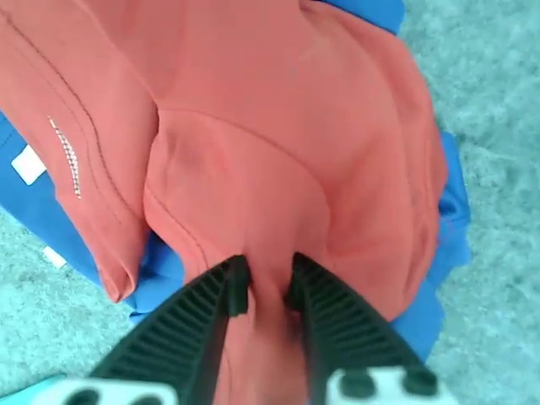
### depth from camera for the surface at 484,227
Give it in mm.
177 mm

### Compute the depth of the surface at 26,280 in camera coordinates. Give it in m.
0.202 m

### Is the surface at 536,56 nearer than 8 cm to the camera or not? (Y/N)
N

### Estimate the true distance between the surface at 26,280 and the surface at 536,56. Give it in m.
0.256 m

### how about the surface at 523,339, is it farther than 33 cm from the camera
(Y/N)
N

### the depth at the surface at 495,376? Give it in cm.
21.0 cm

